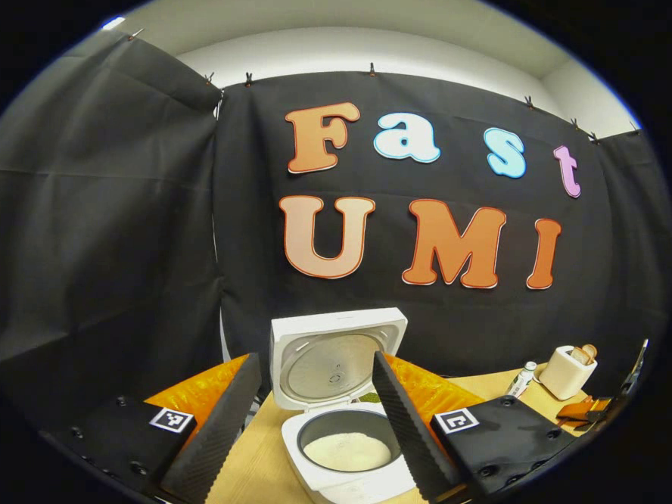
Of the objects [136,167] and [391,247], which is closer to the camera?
[136,167]

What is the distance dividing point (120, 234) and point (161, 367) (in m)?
0.468

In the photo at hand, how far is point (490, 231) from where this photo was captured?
2.327ft

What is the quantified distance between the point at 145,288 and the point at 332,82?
1078 millimetres

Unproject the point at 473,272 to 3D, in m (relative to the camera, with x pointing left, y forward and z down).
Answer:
(-0.467, 0.724, 0.074)

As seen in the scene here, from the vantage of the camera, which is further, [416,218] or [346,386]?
[416,218]

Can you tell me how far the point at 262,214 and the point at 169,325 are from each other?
54.6cm

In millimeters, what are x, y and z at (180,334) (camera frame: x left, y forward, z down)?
(506, 632, 310)

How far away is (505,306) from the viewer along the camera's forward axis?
0.705 metres

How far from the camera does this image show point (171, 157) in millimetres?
595

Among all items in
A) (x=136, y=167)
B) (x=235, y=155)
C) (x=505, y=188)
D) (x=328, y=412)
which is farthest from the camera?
(x=235, y=155)

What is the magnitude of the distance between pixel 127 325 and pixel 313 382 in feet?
1.726

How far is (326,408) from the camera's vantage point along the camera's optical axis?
0.365m

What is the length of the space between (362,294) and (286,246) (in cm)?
31.5

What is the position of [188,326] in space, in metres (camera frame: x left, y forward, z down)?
(0.494, 0.673, 0.287)

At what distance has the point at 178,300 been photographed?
64.7 centimetres

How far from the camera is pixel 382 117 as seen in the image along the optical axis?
29.25 inches

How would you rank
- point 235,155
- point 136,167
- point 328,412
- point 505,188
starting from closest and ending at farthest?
1. point 328,412
2. point 136,167
3. point 505,188
4. point 235,155

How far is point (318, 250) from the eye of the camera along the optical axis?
0.795 metres

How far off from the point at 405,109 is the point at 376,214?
0.490 m

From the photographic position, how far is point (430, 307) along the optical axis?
0.749 metres

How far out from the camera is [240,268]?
0.842 meters
